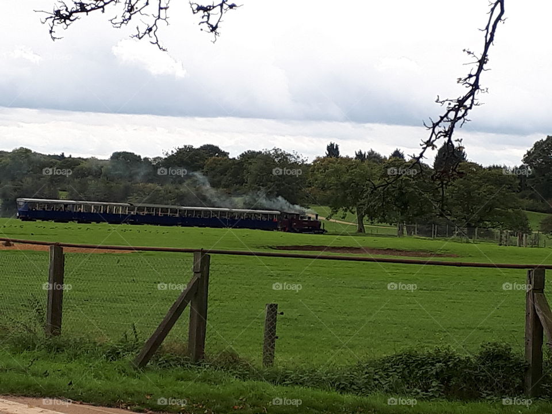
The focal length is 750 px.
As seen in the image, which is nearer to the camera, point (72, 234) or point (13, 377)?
point (13, 377)

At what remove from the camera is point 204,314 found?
8750 millimetres

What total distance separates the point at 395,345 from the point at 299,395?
20.8 feet

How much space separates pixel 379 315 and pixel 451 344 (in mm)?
4743

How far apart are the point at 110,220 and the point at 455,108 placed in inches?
2581

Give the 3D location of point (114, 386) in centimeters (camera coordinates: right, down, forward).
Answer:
(-167, 186, 775)

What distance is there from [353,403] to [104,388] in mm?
2537

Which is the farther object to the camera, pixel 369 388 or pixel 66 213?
pixel 66 213

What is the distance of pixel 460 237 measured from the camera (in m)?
64.4

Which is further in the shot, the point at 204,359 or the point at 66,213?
the point at 66,213

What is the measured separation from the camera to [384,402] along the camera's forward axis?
25.1 feet

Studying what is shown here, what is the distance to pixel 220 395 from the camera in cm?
758

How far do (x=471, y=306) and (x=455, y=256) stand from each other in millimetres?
28390

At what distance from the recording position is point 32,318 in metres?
10.0

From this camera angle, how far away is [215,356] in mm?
9000

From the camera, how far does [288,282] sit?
84.0ft

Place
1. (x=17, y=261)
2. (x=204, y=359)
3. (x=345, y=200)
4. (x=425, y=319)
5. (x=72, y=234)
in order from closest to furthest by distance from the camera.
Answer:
1. (x=204, y=359)
2. (x=425, y=319)
3. (x=17, y=261)
4. (x=72, y=234)
5. (x=345, y=200)

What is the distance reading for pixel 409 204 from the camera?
13.7m

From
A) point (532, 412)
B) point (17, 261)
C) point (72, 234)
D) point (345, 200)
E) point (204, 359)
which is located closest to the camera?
point (532, 412)

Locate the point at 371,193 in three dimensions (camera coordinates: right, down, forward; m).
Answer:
(0.90, -0.13, 7.08)

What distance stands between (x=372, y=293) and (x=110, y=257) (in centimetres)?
1129

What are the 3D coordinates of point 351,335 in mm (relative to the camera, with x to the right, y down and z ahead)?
(1533, 2606, 15172)

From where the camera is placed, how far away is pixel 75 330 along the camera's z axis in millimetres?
10289
